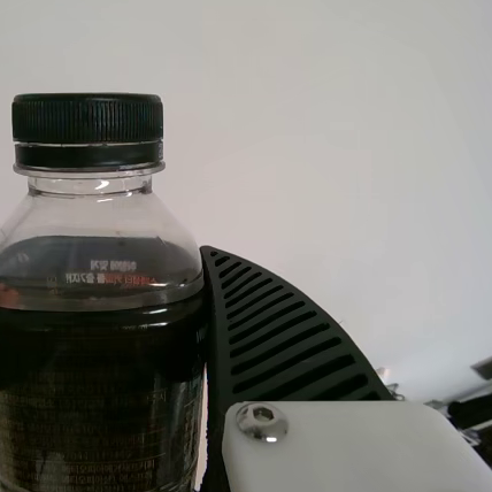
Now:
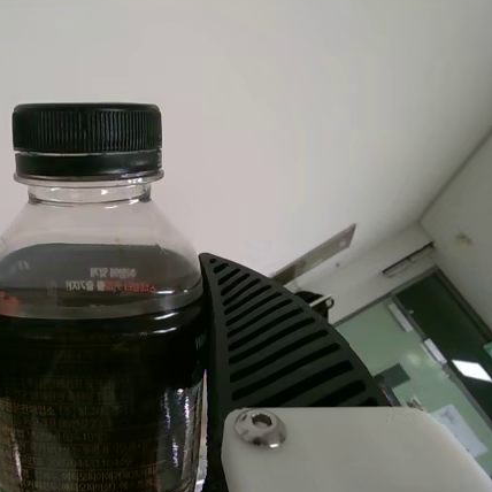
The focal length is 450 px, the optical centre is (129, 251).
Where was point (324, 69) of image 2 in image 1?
out of view
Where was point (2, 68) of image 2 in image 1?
[238, 181]
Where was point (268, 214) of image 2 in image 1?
[486, 303]
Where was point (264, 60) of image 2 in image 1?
[483, 155]
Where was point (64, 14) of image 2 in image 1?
[294, 138]
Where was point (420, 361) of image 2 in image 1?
out of view
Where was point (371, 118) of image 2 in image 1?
out of view
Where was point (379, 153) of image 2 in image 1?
out of view
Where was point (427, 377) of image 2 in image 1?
out of view
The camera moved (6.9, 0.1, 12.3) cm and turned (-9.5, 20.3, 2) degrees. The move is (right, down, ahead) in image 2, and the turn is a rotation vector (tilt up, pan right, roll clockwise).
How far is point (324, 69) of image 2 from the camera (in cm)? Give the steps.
Same point in image 1: out of view, so can't triangulate
Depth ≈ 72.7 cm
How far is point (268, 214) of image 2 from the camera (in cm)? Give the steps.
Same point in image 1: (486, 303)
Lens distortion: too large to triangulate
Depth ≈ 119.0 cm
